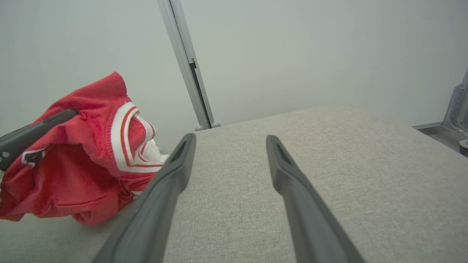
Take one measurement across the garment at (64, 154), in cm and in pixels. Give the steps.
Actual size ≈ 14.1 cm
Edges: (40, 116), (106, 220)
Size in the image = √((106 − 40)² + (220 − 116)²) = 123 px
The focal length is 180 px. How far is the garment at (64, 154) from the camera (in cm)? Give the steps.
Depth = focal length × actual size / size in the image = 180 × 14.1 / 123 = 20.6 cm
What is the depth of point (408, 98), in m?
0.67
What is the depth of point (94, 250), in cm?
20.4
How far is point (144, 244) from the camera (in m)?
0.05
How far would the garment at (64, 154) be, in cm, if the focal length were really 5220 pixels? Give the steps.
Depth = focal length × actual size / size in the image = 5220 × 14.1 / 123 = 598.4 cm
